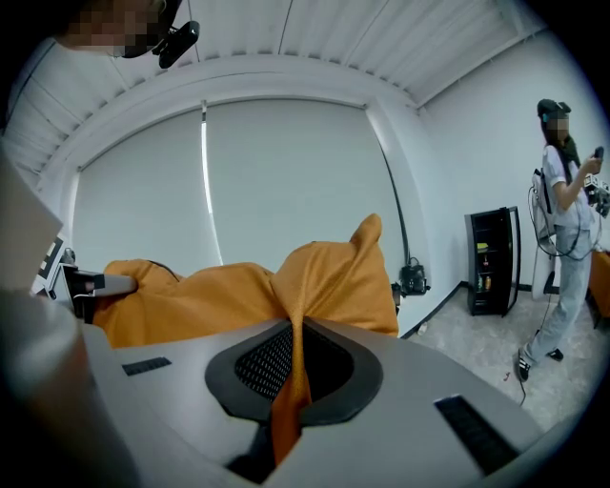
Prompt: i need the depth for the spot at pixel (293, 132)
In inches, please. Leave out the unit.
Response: 39.5

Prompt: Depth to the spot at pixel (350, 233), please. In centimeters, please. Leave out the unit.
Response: 114.9

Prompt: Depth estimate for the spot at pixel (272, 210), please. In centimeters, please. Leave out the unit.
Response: 95.6

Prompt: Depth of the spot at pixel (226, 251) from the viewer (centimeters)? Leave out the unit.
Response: 86.0

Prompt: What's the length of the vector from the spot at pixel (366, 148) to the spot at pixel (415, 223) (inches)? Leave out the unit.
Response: 35.6

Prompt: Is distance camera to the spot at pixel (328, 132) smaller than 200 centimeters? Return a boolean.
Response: true

